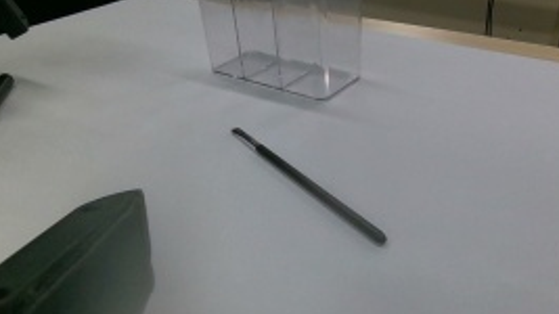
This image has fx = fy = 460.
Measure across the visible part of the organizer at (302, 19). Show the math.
True size ≈ 13.2 cm
Edges: (201, 15), (358, 22)
Size in the image = √((358 − 201)² + (22 − 15)²) = 157 px
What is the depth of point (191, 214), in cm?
24.8
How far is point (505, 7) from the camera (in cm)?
141.2
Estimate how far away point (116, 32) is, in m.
0.517
